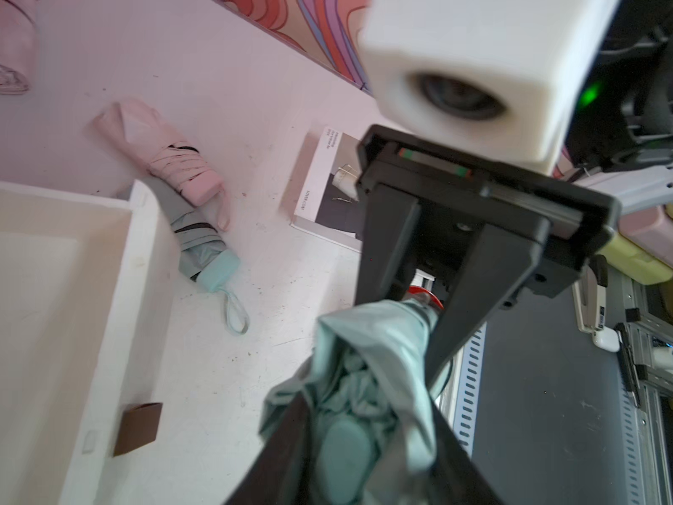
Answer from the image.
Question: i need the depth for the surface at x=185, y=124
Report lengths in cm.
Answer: about 45.5 centimetres

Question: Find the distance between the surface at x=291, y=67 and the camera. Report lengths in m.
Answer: about 0.546 metres

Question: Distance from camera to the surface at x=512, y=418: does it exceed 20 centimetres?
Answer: yes

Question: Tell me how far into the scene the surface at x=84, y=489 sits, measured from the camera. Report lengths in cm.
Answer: about 14.2 centimetres

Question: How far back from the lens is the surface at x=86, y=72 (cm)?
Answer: about 44.1 centimetres

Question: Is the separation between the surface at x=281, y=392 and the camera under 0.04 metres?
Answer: no

